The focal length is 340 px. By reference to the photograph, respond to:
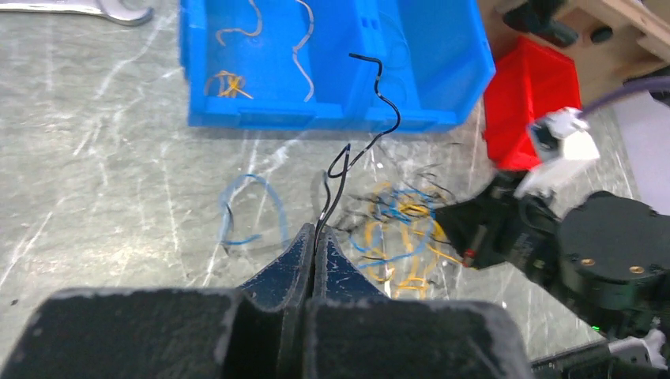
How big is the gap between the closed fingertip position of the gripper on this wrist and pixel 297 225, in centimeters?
20.1

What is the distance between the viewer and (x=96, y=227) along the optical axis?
0.275 metres

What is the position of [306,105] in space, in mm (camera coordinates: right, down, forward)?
(-26, -81, 321)

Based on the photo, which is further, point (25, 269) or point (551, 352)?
point (551, 352)

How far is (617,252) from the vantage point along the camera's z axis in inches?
7.83

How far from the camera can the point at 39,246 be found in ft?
0.844

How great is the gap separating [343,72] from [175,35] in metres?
0.175

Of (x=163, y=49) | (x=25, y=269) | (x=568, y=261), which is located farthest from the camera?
(x=163, y=49)

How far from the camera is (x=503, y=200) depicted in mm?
304

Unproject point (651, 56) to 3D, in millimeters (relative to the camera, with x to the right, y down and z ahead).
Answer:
(441, -188, 470)

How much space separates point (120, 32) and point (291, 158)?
0.656 feet

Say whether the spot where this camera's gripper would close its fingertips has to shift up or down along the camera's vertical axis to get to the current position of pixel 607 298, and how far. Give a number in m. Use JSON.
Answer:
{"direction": "down", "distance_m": 0.049}

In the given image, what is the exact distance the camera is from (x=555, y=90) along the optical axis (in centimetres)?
51.9

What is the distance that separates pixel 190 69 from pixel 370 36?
153 millimetres

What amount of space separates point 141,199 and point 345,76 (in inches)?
8.42

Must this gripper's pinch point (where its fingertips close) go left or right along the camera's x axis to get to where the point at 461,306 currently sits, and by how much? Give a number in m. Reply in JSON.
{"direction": "right", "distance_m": 0.019}

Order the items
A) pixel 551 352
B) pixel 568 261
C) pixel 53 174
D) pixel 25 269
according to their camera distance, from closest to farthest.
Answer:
pixel 568 261 < pixel 25 269 < pixel 53 174 < pixel 551 352

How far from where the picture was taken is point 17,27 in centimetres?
28.6

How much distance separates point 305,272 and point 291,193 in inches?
10.40

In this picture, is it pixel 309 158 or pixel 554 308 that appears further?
pixel 554 308

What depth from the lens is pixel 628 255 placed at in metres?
0.196

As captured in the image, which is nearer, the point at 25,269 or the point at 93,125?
the point at 25,269

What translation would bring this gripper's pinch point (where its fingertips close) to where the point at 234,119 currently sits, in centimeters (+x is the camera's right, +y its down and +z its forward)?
(-8.2, -8.1, 15.1)

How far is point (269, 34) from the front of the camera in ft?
1.253

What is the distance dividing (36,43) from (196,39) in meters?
0.166

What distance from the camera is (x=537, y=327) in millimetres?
454

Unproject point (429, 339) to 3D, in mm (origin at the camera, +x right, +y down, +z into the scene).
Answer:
(9, 14, 31)
